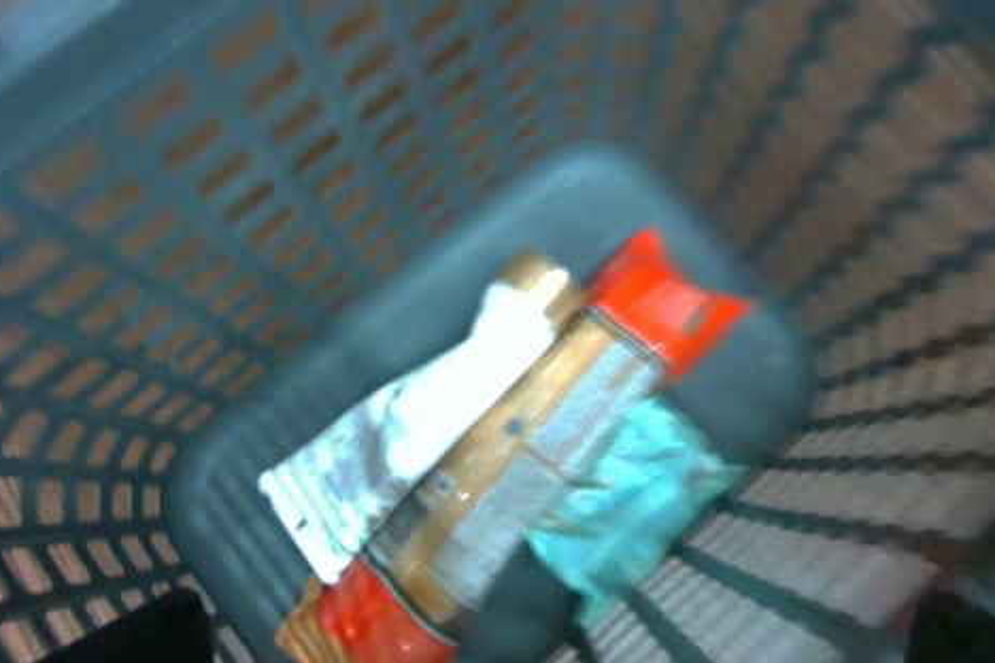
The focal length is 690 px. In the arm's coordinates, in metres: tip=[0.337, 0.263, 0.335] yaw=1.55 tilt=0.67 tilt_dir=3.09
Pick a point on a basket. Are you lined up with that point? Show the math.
Basket: pixel (203, 190)
Where the gripper would land if lowered vertically: (537, 557)
Error right in the picture ≈ -0.130 m
Error up in the picture ≈ 0.141 m
Picture right, in the arm's axes = (cos(yaw), sin(yaw)) = (cos(1.55), sin(1.55)) = (0.021, 1.000)
Picture up, in the arm's axes = (-sin(yaw), cos(yaw)) = (-1.000, 0.021)
Move = error right × picture right + error up × picture up = -0.130 × (0.021, 1.000) + 0.141 × (-1.000, 0.021) = (-0.144, -0.127) m
New position = tip + move = (0.337, 0.263) + (-0.144, -0.127) = (0.193, 0.136) m
Length of the move = √((-0.144)² + (-0.127)²) = 0.192 m
Lined up (within 0.02 m)? 0.192 ≥ 0.02, so no
